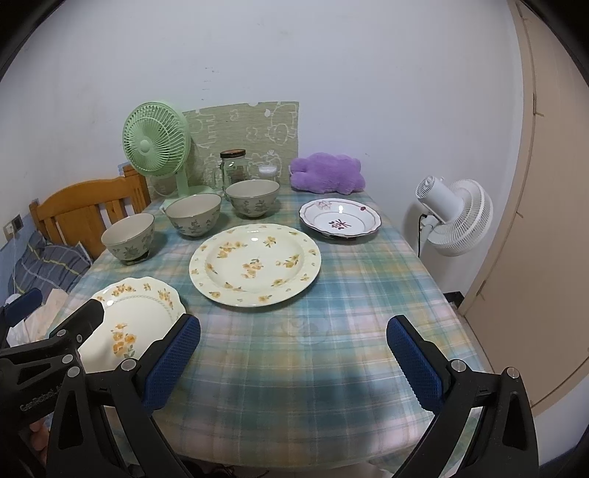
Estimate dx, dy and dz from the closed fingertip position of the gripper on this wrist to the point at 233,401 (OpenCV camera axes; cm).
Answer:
(-6.3, 12.0, 6.4)

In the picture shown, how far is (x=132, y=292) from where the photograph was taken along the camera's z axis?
0.286m

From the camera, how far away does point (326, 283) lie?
34.5 cm

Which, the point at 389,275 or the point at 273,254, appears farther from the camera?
the point at 273,254

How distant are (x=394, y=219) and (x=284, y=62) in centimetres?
69.5

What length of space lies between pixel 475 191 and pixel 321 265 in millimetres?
601

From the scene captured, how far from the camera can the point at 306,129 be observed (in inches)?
25.02

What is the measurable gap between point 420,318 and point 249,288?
253 millimetres

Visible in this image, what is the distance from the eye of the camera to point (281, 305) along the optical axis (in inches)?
12.15

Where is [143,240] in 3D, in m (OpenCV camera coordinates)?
(-0.277, -0.020, 0.353)

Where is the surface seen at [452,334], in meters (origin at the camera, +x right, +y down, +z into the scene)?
(0.225, 0.116, 0.246)

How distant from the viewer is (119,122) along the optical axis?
1.754 ft

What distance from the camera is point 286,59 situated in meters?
0.497

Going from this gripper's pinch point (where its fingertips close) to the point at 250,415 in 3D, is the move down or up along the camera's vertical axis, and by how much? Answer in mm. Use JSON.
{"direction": "down", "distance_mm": 128}

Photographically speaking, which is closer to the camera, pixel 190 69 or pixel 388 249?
pixel 388 249

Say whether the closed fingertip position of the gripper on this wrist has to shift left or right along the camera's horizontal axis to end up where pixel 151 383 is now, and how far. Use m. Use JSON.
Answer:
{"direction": "left", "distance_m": 0.050}

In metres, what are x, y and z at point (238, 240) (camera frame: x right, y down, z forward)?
(-0.099, -0.020, 0.406)

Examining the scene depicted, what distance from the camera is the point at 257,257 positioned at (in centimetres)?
39.0

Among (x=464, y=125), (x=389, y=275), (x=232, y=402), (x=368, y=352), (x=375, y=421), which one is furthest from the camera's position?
(x=464, y=125)

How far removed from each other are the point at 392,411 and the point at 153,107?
0.698 m

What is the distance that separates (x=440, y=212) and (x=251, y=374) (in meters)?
0.693

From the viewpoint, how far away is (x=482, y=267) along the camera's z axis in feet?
3.075

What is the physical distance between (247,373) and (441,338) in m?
0.254

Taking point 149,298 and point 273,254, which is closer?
point 149,298

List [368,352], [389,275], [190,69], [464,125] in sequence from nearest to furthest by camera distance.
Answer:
[368,352]
[389,275]
[190,69]
[464,125]

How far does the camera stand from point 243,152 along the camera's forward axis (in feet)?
1.835

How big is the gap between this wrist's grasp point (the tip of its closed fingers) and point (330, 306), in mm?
188
